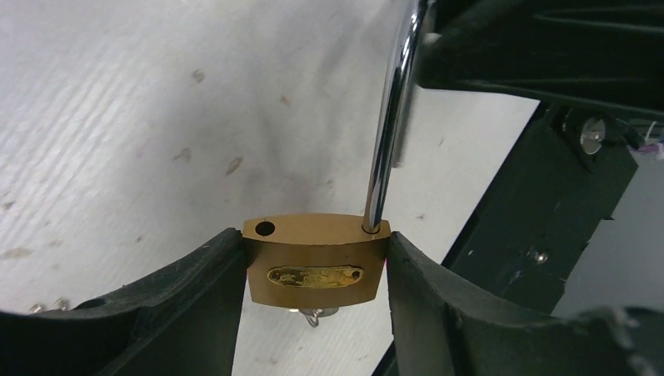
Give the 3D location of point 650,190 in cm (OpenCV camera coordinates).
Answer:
(31.3, 0.3, 35.5)

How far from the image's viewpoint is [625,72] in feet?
0.35

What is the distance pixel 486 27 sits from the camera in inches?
4.06

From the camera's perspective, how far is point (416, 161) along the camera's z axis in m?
0.23

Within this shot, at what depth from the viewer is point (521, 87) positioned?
11.5 centimetres

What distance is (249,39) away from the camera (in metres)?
0.17

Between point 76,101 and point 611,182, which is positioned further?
point 611,182

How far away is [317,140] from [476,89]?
0.10 meters

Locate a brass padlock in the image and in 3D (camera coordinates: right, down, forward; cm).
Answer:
(316, 275), at (-0.6, 3.3, 13.4)

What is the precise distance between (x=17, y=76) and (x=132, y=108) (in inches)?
1.59

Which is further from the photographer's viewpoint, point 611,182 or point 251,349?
point 611,182

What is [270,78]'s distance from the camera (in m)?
0.18

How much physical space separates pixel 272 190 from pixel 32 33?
0.12 m

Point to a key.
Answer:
(313, 315)

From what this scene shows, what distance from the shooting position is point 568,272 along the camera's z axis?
31.8cm

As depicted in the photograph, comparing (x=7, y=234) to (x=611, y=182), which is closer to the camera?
(x=7, y=234)

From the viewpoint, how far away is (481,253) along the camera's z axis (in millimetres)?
268

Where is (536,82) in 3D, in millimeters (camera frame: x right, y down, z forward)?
(64, -33, 114)

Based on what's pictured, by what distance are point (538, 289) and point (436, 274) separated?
0.26 meters
